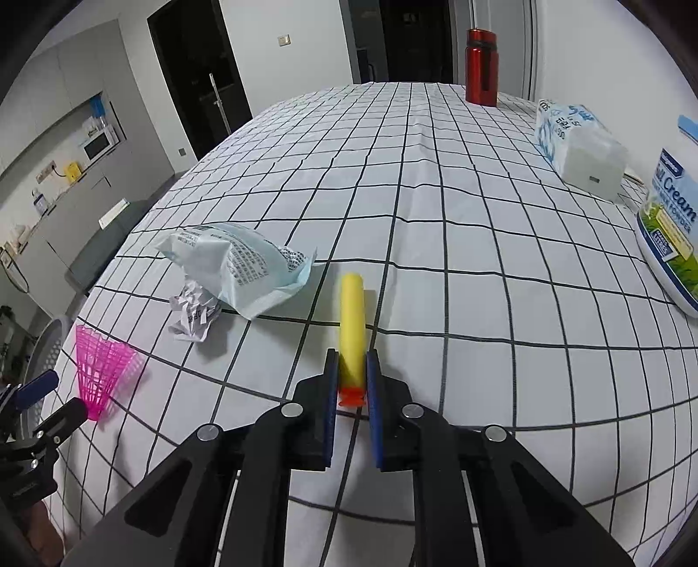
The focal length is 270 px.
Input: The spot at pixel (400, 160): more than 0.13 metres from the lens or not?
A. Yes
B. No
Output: A. Yes
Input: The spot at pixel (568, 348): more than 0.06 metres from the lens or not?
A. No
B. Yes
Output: B. Yes
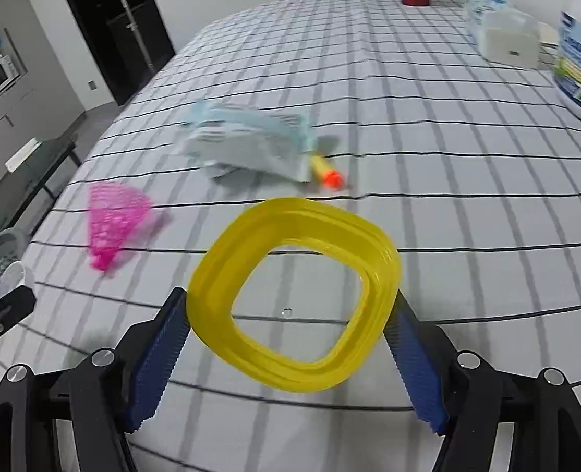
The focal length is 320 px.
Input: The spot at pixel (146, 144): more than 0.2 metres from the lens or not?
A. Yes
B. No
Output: A. Yes
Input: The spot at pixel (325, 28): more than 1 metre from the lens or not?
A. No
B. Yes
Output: A. No
